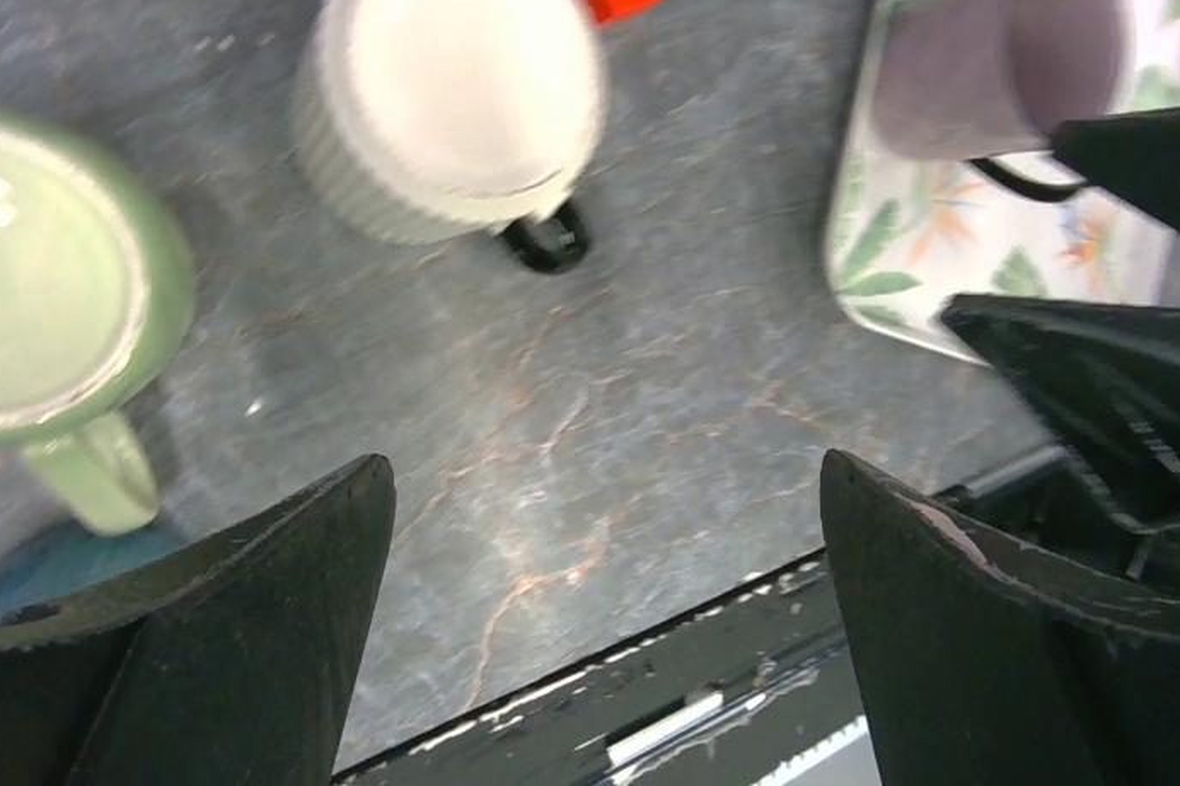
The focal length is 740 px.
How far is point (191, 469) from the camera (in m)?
0.27
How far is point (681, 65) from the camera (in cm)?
34.7
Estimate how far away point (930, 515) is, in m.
0.11
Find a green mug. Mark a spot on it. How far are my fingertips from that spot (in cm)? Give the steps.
Where the fingertips would meet: at (604, 471), depth ≈ 14.9 cm
Green mug: at (7, 273), depth ≈ 17.1 cm
Forward = object depth - fingertip depth = 17.1 - 14.9 = 2.2 cm
Right of the fingertips ≈ -14.0 cm
Down from the fingertips ≈ -4.3 cm
Distance = √(forward² + right² + down²) = √(2.2² + (-14.0)² + (-4.3)²) = 14.8 cm
